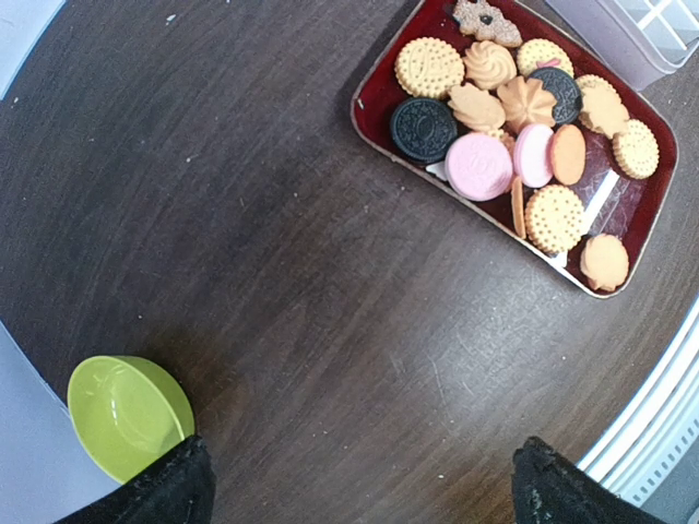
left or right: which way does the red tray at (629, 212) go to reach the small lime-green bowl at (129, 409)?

Left

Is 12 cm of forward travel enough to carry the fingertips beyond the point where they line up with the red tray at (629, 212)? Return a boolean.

False

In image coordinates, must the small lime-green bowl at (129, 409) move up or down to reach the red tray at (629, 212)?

Up

